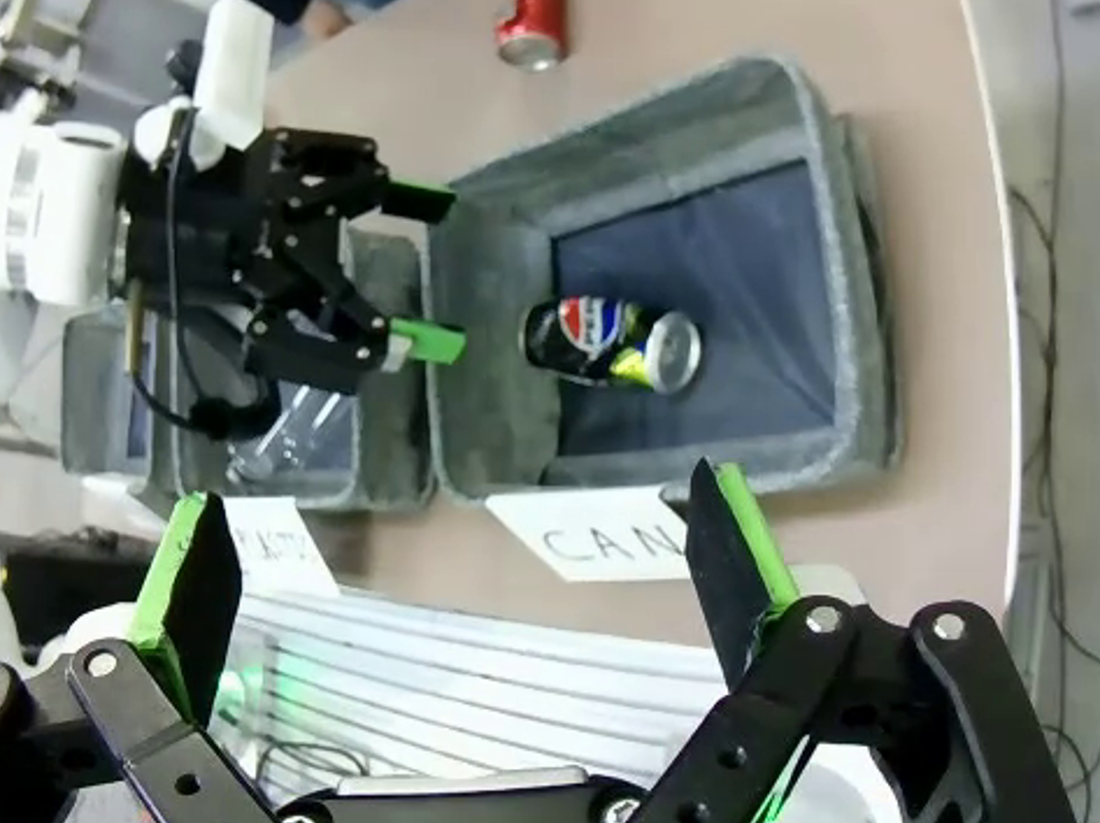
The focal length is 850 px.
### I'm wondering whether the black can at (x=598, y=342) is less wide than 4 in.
yes

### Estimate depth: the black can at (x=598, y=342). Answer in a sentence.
The distance between the lens and the black can at (x=598, y=342) is 525 mm.

